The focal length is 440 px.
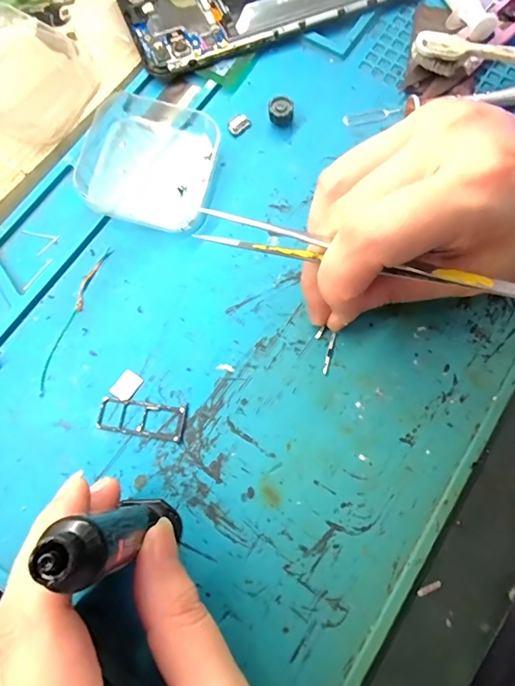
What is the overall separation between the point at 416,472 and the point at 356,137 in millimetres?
174

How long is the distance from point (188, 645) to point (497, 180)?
0.17m

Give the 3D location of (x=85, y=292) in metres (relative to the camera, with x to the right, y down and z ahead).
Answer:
(-0.084, -0.025, 0.215)

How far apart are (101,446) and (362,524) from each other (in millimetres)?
117

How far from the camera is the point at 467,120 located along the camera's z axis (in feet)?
0.49

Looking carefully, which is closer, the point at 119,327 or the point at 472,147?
the point at 472,147

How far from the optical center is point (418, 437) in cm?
19.5

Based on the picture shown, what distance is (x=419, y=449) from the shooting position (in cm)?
19.3

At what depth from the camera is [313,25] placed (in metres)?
0.25

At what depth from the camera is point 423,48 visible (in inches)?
9.00

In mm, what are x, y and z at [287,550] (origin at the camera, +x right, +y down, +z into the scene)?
(12, 86, 183)

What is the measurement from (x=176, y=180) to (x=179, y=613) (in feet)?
0.63

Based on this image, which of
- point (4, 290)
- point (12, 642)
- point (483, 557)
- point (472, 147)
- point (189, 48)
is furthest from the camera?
point (189, 48)

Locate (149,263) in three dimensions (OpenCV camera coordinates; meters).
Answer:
(-0.053, -0.039, 0.219)

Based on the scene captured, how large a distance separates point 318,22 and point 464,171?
0.554 ft

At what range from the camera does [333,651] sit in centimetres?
17.2

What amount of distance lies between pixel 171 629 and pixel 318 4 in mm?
307

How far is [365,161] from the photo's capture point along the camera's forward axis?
171 mm

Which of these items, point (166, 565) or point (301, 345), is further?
point (301, 345)

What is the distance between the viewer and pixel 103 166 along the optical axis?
22.8 cm

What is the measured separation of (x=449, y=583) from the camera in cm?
18.2

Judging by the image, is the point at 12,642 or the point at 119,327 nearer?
the point at 12,642

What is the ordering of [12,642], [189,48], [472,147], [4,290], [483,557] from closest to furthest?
[12,642], [472,147], [483,557], [4,290], [189,48]
